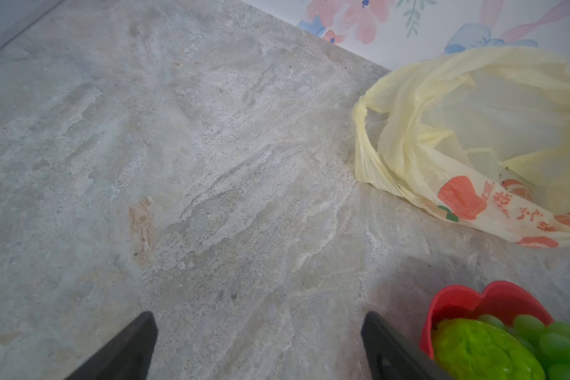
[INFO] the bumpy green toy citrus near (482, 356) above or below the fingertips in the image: below
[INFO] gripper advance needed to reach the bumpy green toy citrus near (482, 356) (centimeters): 2.9
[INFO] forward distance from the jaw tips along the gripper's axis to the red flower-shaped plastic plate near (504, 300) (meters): 0.079
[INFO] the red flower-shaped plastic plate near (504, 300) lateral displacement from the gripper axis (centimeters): right 23.0
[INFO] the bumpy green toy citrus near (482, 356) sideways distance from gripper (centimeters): right 16.1
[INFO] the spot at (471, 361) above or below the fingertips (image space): below
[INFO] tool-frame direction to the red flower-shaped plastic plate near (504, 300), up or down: down
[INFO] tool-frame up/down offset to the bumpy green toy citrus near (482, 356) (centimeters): down 8.2
